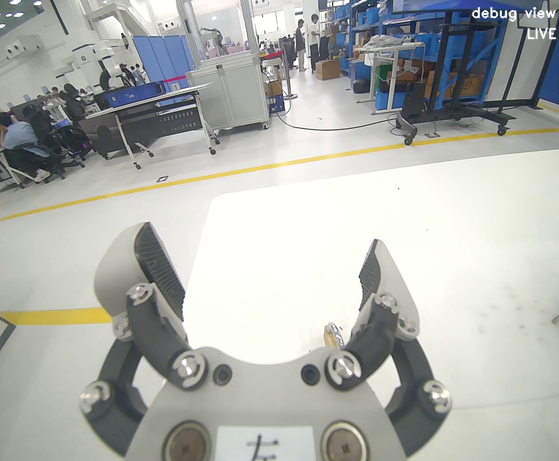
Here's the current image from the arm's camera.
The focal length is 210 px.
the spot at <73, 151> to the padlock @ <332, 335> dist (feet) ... 18.2
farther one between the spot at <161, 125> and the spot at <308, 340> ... spot at <161, 125>
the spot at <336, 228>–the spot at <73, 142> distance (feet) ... 18.0
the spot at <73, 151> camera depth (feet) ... 12.5
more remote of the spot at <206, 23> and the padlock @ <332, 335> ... spot at <206, 23>
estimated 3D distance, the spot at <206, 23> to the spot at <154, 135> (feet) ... 6.9
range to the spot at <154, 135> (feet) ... 9.7
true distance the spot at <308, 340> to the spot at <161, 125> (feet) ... 11.3
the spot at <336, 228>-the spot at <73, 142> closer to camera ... spot at <336, 228>
